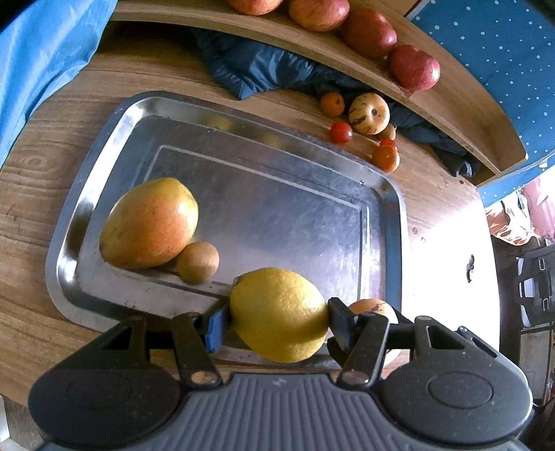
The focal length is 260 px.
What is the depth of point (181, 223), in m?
0.137
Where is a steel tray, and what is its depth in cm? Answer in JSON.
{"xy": [264, 205], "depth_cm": 21.3}
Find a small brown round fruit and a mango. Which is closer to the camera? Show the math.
Small brown round fruit: pixel (197, 262), depth ~ 15.9 cm
Mango: pixel (149, 222), depth ~ 13.2 cm
Compare the depths: 13.2 < 15.9
Answer: mango
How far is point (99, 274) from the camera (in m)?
0.149
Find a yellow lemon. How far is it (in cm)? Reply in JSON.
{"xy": [277, 314], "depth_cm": 12.4}
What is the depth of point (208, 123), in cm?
20.8
